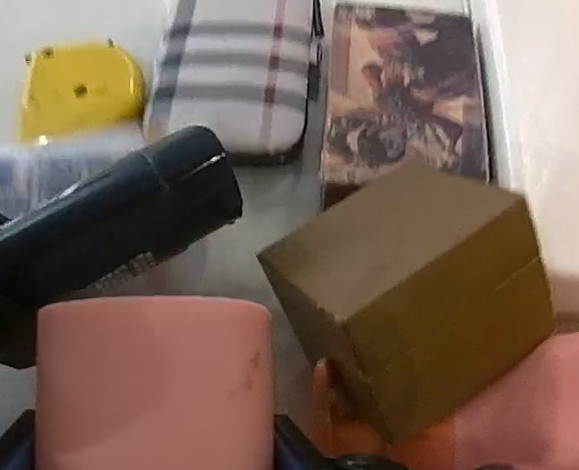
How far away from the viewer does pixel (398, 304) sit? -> 14.0 centimetres
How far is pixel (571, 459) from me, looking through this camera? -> 14.6 centimetres
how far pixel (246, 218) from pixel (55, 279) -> 8.3 centimetres
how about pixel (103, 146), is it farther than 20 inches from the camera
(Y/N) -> N
